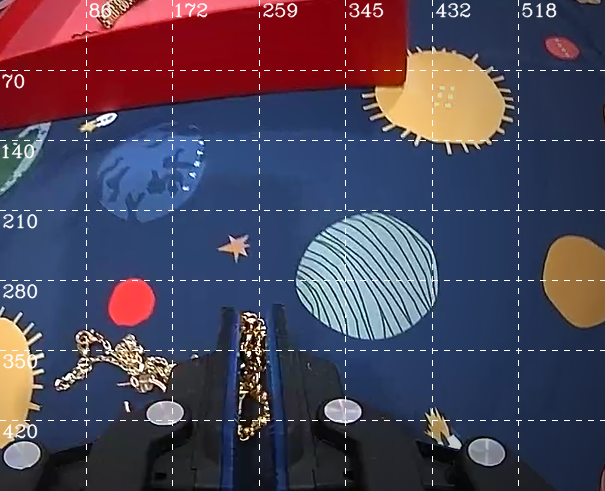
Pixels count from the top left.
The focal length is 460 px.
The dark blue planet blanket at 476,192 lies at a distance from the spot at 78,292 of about 16 cm.
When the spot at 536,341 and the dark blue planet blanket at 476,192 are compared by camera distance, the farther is the dark blue planet blanket at 476,192.
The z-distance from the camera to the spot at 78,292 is 17 cm.
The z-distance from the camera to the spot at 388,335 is 15 cm.
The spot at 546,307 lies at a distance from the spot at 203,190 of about 14 cm.
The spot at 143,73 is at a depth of 20 cm.
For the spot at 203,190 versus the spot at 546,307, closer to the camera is the spot at 546,307.
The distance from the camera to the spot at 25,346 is 16 cm.
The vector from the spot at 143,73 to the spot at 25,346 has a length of 14 cm.
